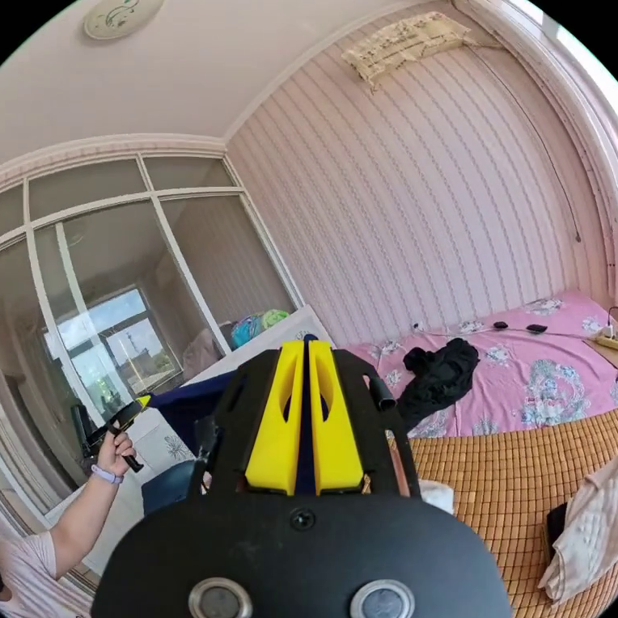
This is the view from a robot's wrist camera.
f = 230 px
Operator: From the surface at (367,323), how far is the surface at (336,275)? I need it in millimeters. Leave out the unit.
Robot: 490
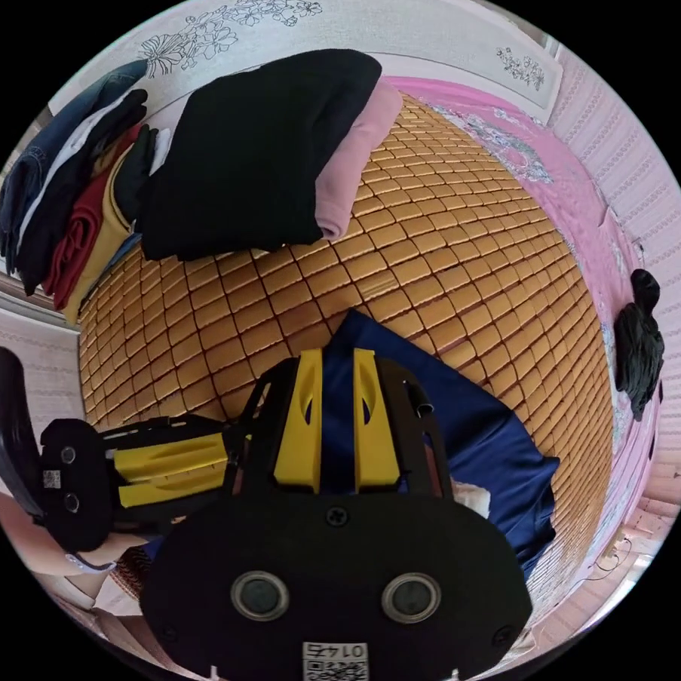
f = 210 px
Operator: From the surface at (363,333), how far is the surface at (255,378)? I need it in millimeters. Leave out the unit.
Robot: 116
